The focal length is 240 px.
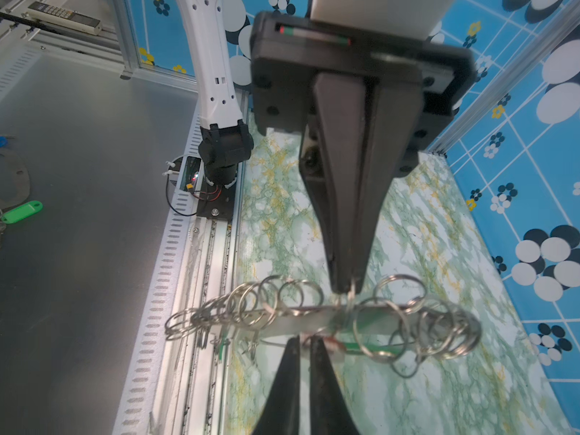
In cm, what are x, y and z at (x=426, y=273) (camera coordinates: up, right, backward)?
(-12.9, 33.6, -58.3)

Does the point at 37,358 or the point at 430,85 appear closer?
the point at 430,85

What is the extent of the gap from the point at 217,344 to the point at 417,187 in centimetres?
66.8

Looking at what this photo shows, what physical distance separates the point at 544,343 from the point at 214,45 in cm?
92.8

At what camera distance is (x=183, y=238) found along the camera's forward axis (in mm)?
468

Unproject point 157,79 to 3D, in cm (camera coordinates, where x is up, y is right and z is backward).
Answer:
(33.4, -34.1, -64.2)

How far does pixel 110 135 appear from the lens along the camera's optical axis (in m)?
0.529

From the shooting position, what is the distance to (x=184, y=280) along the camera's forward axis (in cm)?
43.3

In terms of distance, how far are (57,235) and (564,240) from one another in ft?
3.426

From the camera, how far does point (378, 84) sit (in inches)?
3.55

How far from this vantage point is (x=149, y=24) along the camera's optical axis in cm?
58.6

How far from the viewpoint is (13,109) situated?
49.7 centimetres

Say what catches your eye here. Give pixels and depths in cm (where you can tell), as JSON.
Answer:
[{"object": "loose green tag", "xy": [21, 211], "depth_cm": 41.2}, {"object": "red tag", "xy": [332, 344]}]

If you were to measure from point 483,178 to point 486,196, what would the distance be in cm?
5.6

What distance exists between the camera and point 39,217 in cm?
42.1

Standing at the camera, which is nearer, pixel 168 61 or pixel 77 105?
pixel 77 105

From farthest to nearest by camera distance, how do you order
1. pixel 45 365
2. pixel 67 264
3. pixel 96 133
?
pixel 96 133
pixel 67 264
pixel 45 365

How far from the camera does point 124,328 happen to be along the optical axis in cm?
38.0
